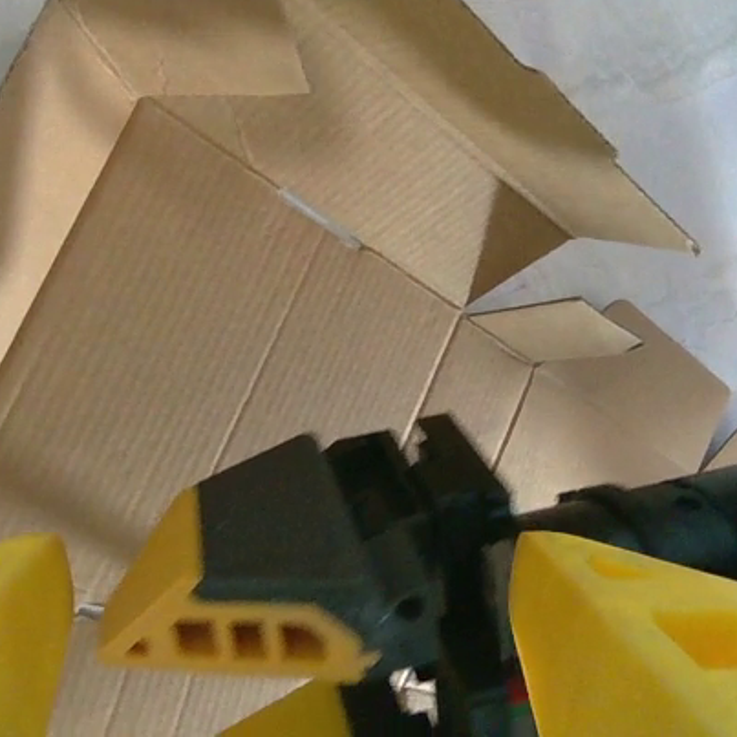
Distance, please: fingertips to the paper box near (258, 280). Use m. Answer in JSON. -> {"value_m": 0.154}
